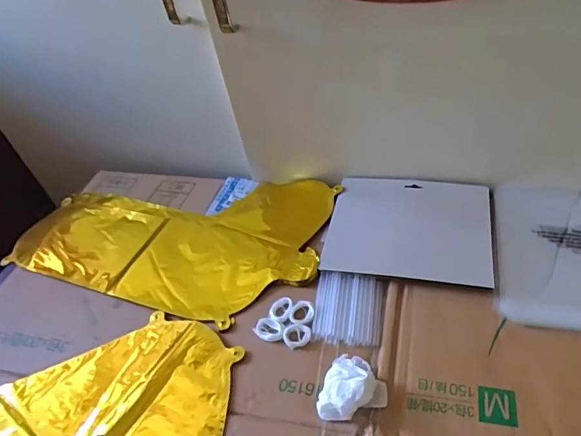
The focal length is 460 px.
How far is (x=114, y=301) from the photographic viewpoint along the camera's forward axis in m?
0.561

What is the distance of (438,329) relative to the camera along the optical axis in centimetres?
46.5

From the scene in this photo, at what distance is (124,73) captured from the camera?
3.314 ft

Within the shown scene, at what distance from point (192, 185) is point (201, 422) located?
0.365 metres

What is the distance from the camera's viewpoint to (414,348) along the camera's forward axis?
45.5 centimetres

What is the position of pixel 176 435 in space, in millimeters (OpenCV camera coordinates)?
(-100, 195, 431)

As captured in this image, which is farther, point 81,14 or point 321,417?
point 81,14

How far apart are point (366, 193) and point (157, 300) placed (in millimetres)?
289

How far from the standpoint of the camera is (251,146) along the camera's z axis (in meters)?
0.653

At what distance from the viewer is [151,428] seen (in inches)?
17.24

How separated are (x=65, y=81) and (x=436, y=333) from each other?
0.866 meters

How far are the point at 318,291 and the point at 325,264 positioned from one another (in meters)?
0.035

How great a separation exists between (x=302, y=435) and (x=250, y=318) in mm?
140

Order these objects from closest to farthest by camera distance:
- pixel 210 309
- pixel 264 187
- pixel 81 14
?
pixel 210 309, pixel 264 187, pixel 81 14

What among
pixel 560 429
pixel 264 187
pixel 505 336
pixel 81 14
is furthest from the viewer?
pixel 81 14

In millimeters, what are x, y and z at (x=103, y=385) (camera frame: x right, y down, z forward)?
(-181, 164, 480)

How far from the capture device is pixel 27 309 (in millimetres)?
567

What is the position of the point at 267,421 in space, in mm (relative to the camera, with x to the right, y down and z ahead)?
(-19, 187, 431)

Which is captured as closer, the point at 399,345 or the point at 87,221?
the point at 399,345

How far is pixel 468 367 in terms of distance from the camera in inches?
16.97

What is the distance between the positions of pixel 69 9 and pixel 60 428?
765 mm

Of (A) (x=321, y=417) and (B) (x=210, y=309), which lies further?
(B) (x=210, y=309)

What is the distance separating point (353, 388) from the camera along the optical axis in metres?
0.409
